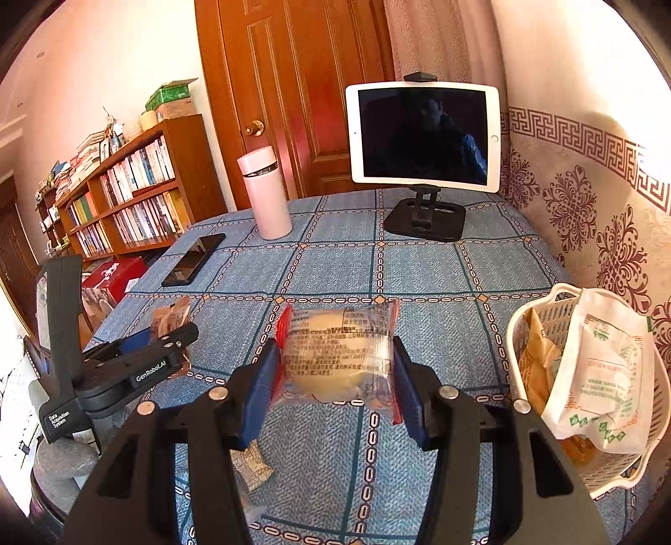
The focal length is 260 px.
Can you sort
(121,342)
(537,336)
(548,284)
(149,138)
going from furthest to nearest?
(149,138) → (548,284) → (121,342) → (537,336)

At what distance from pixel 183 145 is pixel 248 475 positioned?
3.556 feet

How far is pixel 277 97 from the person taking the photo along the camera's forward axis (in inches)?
32.54

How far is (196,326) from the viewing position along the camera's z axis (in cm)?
21.6

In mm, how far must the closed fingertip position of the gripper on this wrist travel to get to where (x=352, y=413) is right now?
105

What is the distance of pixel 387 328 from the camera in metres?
0.110

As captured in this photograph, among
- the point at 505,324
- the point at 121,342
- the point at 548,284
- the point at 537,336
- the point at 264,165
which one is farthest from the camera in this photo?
the point at 264,165

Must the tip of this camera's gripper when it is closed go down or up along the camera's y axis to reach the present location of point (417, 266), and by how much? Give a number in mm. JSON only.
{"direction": "up", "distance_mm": 51}

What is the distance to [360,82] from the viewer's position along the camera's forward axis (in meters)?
0.747

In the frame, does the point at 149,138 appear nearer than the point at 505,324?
No

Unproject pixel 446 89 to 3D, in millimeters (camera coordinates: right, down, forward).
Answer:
(164, -271, 274)

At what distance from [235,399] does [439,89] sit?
1.367 feet

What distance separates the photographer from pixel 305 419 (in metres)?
0.197

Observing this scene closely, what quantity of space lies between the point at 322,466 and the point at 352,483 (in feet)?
0.090

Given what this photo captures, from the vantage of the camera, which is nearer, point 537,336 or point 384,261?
point 537,336

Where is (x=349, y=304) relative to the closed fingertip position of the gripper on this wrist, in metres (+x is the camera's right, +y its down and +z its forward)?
(0.017, -0.004, 0.173)

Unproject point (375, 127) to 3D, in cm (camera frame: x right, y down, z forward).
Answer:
(6.4, -23.2, 34.9)

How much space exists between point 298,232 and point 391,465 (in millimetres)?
405

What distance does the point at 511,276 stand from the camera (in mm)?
285

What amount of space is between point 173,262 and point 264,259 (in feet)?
0.760

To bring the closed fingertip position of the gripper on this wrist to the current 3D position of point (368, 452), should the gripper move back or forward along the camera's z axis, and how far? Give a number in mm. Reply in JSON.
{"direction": "forward", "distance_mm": 35}

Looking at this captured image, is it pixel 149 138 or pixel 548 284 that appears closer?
pixel 548 284

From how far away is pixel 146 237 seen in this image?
3.765 ft

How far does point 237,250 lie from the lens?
45.2 cm

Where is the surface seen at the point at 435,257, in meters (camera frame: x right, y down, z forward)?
(0.145, -0.027, 0.349)

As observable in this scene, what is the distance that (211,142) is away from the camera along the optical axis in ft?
3.152
